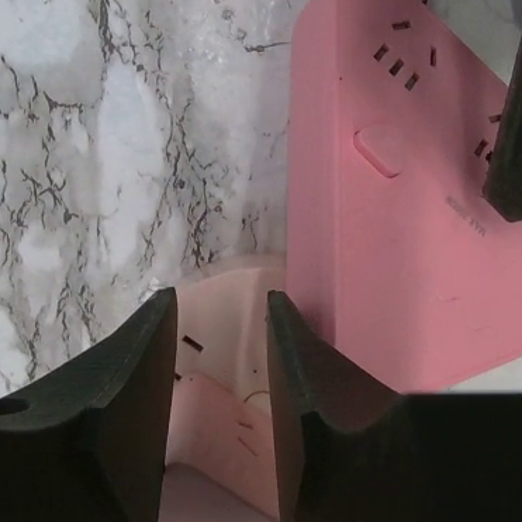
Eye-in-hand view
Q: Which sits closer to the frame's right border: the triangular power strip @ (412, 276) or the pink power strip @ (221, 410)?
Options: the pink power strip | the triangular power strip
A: the triangular power strip
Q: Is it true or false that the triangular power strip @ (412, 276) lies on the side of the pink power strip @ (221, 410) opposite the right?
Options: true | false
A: false
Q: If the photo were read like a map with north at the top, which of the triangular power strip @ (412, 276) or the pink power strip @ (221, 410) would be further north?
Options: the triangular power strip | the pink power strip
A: the triangular power strip
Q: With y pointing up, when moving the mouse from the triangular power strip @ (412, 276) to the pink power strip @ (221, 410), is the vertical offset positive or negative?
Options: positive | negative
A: negative
